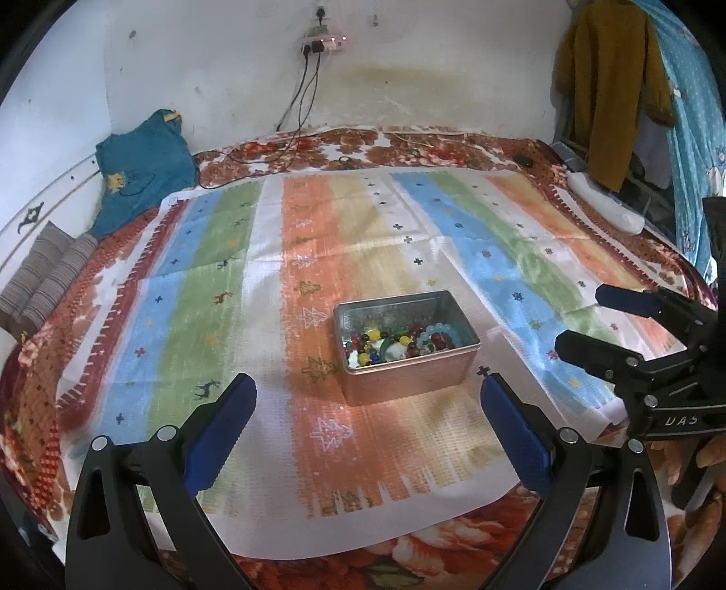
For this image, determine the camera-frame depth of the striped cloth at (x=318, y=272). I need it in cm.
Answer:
44.8 cm
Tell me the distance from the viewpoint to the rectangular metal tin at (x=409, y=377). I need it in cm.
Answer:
26.7 cm
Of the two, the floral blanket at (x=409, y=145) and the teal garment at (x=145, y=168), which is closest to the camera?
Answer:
the teal garment
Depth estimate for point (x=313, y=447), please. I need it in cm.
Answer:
24.2 cm
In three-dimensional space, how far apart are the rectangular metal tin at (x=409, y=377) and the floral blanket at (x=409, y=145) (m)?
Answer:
0.938 m
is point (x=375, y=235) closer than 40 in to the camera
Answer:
yes
